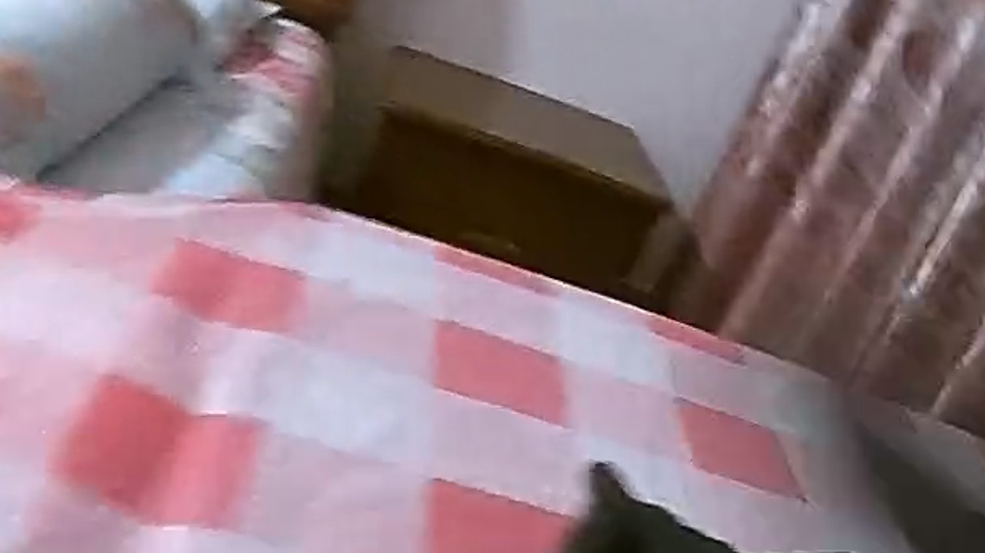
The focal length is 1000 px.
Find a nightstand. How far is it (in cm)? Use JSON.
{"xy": [489, 167], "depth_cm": 145.2}
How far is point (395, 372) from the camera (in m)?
0.373
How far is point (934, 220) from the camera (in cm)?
111.2
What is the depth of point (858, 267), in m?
1.250
